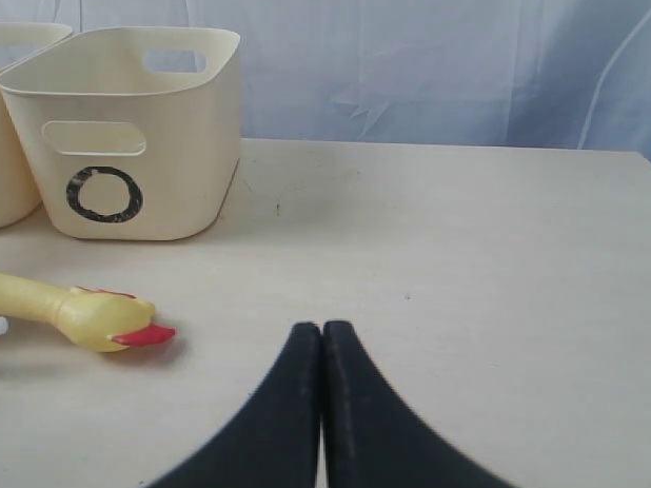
I'd like the distance from the camera to the point at 632,120. No need to be exact. Answer in a sentence.
The distance between the lens and the point at 632,120 is 796 mm.
Which is closer to the camera if you compare the point at 409,291 and the point at 475,376? Answer in a sentence.
In the depth comparison of the point at 409,291 and the point at 475,376, the closer one is the point at 475,376.
Of the point at 73,449 and the point at 462,365, which one is farther from the camera? Answer in a sentence.
Of the point at 462,365 and the point at 73,449, the camera is farther from the point at 462,365.
